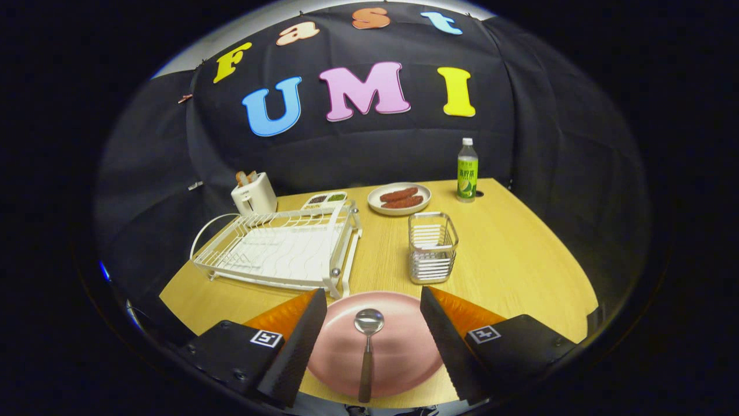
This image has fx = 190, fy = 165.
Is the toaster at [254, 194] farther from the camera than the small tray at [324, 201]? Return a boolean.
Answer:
False
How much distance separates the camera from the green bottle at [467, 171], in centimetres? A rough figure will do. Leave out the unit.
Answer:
48
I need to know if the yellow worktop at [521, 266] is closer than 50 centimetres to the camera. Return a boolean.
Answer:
True
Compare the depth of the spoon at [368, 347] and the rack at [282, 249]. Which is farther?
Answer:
rack
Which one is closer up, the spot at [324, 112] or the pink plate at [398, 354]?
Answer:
pink plate at [398, 354]
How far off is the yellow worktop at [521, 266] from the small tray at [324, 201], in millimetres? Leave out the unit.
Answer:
626
